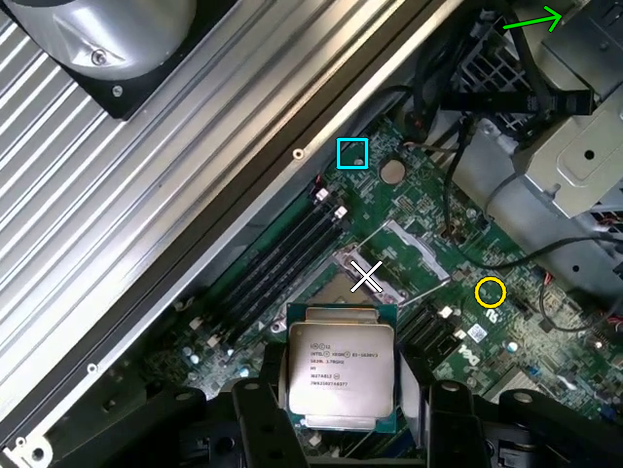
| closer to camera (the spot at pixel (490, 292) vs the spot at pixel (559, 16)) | spot at pixel (559, 16) |
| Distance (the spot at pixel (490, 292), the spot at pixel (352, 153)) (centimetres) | 16.1 |
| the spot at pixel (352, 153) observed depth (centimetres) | 31.9 |
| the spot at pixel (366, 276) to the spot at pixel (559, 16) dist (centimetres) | 21.3 |
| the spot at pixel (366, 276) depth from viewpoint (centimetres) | 31.1 |
